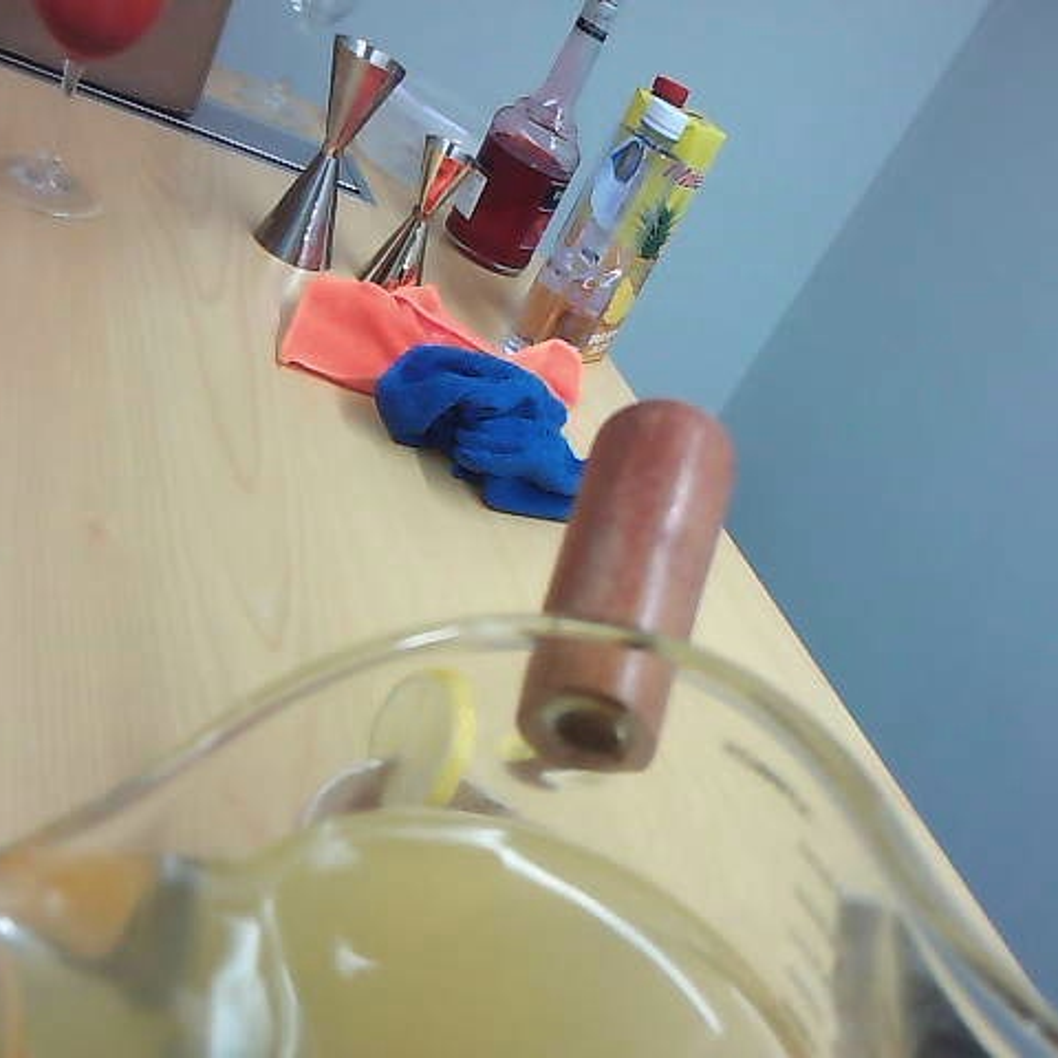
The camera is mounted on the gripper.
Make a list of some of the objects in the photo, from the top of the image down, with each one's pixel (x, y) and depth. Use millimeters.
red liquid bottle: [530, 153]; 946 mm
yellow juice carton: [660, 155]; 803 mm
metal jigger: [446, 166]; 776 mm
metal jigger: [298, 230]; 769 mm
orange cloth: [347, 331]; 705 mm
blue cloth: [499, 424]; 633 mm

